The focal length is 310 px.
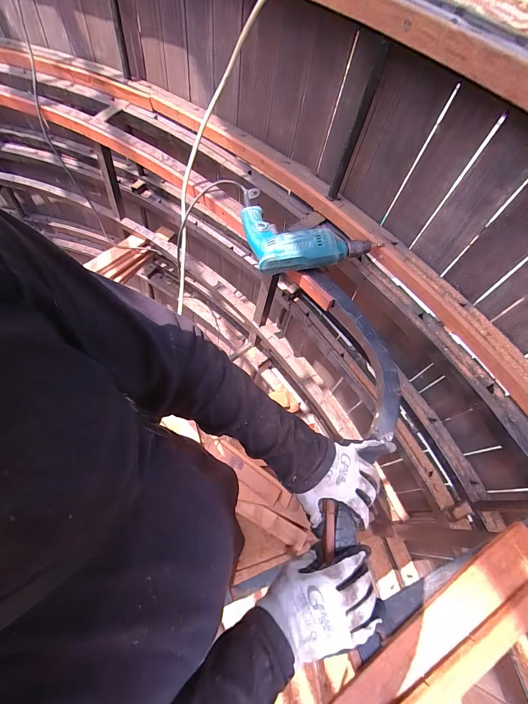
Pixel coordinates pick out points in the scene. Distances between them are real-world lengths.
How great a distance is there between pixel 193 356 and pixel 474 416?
572 mm

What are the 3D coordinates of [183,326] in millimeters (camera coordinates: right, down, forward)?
(-93, -29, 359)

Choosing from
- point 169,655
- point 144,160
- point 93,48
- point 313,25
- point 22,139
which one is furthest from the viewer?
point 22,139

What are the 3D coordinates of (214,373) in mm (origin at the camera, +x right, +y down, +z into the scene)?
(-59, 26, 370)

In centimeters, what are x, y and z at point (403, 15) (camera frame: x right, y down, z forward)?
(19.0, -45.9, 42.3)

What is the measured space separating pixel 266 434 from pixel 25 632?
28.7 cm

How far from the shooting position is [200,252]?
3.597 ft

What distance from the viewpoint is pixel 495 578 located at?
0.40 metres

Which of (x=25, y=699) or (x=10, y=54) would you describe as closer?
(x=25, y=699)

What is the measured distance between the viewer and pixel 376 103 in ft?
1.78

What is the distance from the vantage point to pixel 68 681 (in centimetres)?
15.2

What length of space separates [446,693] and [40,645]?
42.2cm

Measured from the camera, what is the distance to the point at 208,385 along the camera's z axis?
36.7cm

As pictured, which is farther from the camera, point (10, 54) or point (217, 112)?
point (10, 54)

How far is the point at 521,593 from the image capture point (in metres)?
0.38

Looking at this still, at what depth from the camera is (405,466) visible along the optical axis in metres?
0.81

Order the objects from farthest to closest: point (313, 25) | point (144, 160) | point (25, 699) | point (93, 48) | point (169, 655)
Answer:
point (93, 48) > point (144, 160) > point (313, 25) > point (169, 655) > point (25, 699)

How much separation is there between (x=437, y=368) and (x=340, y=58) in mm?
612

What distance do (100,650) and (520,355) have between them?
2.128 ft

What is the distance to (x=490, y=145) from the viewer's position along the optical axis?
0.46m

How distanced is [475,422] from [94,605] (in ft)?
2.23

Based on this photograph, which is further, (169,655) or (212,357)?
(212,357)

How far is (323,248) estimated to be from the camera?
579 millimetres
